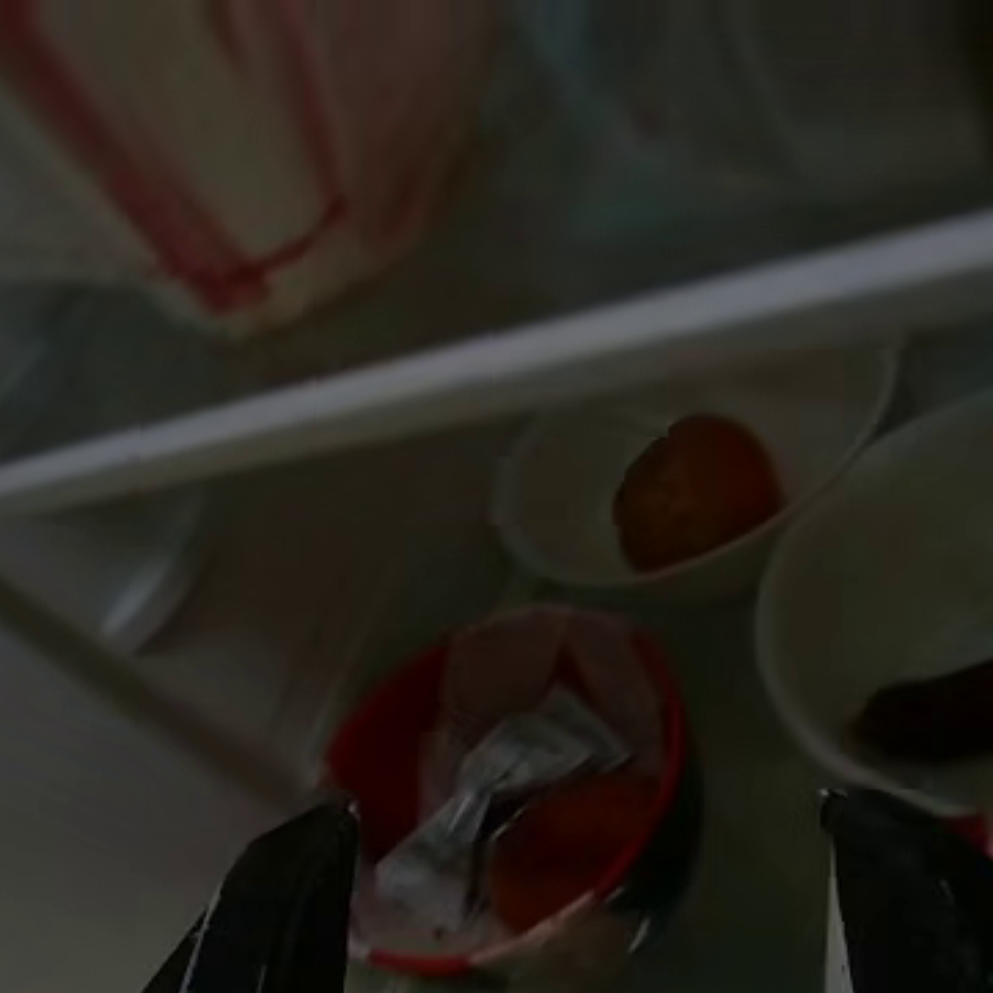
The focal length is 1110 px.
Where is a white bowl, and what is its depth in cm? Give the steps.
Pixel: (812, 408)
Edges: (500, 538), (858, 449)
Size in pixels = √((858 − 500)² + (538 − 449)²) = 369 px
Physical size ≈ 13.6 cm
Distance from the camera = focal length × physical size / size in pixels = 1110 × 13.6 / 369 = 40.9 cm
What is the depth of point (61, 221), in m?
0.20
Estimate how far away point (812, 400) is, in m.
0.42
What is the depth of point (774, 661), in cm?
32.9
